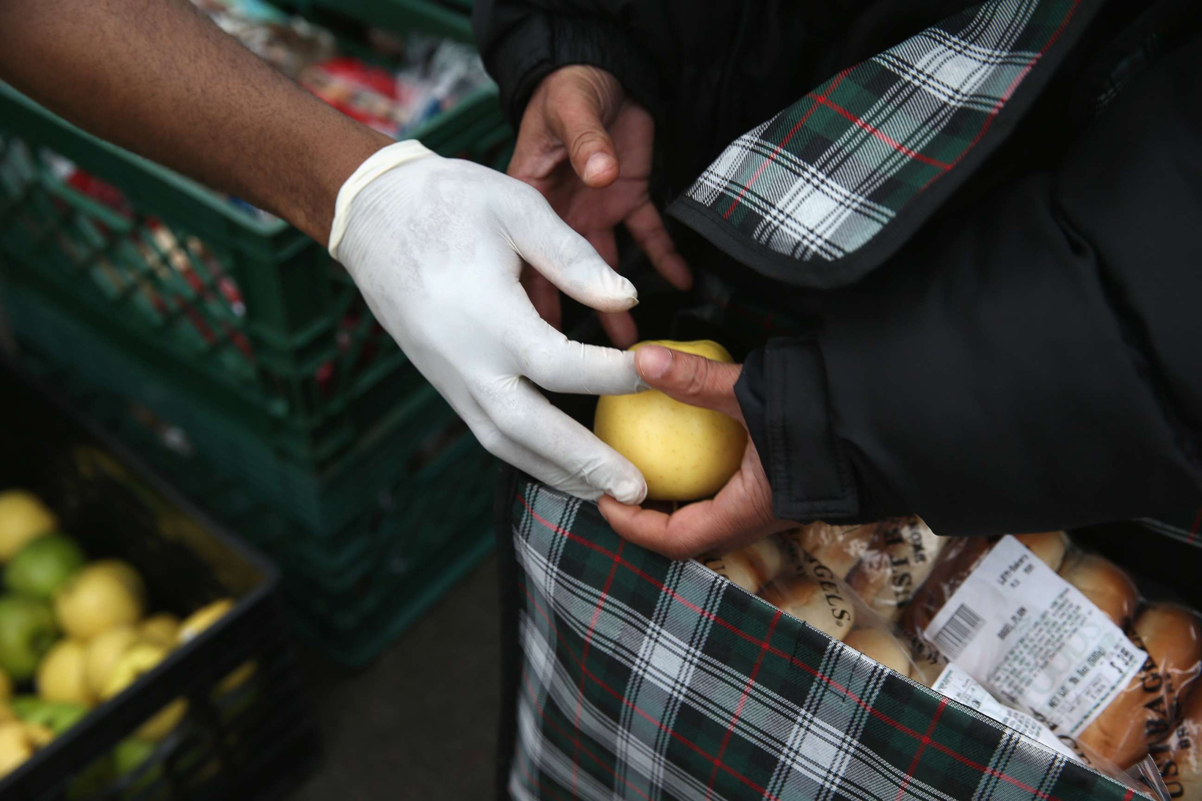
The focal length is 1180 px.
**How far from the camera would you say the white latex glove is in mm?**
576

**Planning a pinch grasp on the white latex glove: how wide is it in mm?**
104

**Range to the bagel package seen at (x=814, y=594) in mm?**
575

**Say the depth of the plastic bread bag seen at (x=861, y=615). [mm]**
586

